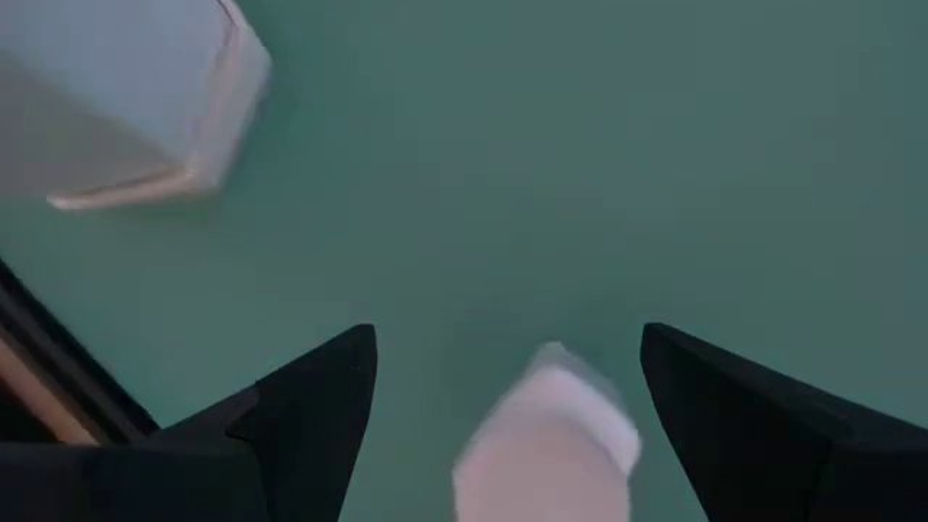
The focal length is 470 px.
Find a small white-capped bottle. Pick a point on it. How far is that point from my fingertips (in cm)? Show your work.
Where the fingertips would meet: pixel (511, 347), depth ≈ 11.0 cm
Small white-capped bottle: pixel (550, 441), depth ≈ 11.4 cm
Forward = object depth − fingertip depth = 11.4 − 11.0 = 0.4 cm
Right of the fingertips ≈ 1.0 cm
Down from the fingertips ≈ 2.4 cm
Straight-line distance = √(forward² + right² + down²) = √(0.4² + 1.0² + 2.4²) = 2.6 cm
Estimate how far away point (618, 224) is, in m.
0.186
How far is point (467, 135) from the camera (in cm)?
19.8
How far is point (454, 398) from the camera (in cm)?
19.5
